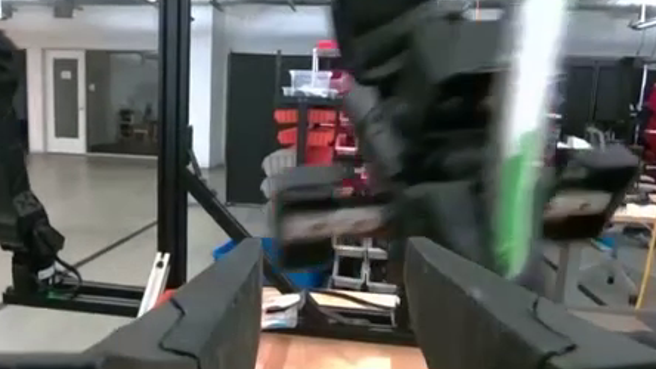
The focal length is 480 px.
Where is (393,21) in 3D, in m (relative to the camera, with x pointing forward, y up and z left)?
(0.259, 0.089, -0.035)

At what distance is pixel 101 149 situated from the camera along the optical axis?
526.1 centimetres

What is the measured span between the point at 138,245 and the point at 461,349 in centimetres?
382.9

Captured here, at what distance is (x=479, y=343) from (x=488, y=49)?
170mm

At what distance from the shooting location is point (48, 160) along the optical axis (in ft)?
17.527

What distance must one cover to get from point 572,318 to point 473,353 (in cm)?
1.6

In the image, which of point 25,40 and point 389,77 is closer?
point 389,77

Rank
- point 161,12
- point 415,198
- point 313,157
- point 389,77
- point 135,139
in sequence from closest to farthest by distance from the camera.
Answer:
point 415,198
point 389,77
point 161,12
point 313,157
point 135,139

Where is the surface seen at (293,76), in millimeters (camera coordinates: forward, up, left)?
(2909, 669, 218)

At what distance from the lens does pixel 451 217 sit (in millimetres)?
213

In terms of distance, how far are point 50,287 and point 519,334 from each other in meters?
0.828

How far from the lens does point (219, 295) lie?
0.074 m

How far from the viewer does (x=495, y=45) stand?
0.216m

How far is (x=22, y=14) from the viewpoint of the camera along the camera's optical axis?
4.912 m

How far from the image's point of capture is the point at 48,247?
710mm

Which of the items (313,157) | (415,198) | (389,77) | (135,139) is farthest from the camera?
(135,139)

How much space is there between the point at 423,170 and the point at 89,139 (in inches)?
226.30

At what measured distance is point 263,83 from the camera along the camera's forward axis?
4.800m

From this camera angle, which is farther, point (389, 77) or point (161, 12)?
point (161, 12)

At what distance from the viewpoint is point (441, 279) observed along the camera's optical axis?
0.088 meters

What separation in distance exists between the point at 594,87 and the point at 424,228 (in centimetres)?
511.2

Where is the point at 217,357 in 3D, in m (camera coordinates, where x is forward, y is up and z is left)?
(0.064, -0.024, 0.015)

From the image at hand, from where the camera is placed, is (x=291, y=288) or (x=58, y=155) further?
(x=58, y=155)
